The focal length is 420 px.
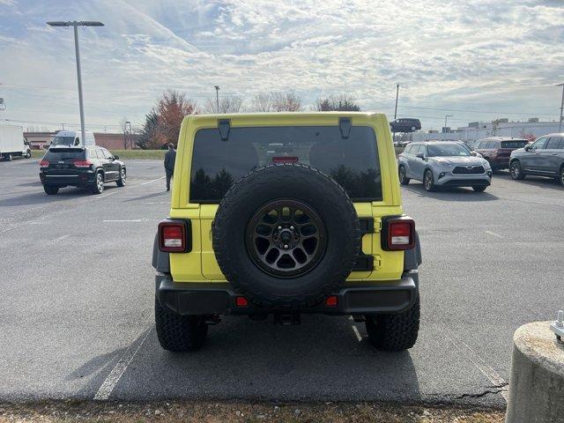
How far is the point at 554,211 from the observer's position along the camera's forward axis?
10.4 m

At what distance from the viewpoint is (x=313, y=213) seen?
263cm

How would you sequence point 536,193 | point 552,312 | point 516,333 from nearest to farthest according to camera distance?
1. point 516,333
2. point 552,312
3. point 536,193

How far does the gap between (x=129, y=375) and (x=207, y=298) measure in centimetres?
94

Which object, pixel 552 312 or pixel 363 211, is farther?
pixel 552 312

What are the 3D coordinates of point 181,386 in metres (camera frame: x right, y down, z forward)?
(-0.73, 1.26, 3.02)

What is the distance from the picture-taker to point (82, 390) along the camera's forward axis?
9.82ft

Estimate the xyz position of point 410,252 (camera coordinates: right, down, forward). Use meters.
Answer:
(0.93, 0.30, 3.04)

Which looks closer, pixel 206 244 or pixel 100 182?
pixel 206 244

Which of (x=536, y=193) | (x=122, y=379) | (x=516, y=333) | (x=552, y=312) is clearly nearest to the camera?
(x=516, y=333)

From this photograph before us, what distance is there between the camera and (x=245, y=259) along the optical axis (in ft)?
8.72

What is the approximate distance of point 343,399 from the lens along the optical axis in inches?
113

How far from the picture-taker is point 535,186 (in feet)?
51.4

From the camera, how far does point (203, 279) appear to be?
301cm

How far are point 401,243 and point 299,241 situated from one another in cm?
78

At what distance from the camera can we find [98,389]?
3012mm

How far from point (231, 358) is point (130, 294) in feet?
6.73

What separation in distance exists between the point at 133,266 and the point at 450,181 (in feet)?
35.6

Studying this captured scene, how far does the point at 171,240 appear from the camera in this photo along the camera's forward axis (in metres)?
2.96

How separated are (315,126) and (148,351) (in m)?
2.33

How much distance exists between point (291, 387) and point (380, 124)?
79.3 inches

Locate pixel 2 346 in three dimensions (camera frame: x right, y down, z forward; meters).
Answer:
(-2.46, 1.19, 3.68)

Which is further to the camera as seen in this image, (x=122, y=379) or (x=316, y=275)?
(x=122, y=379)
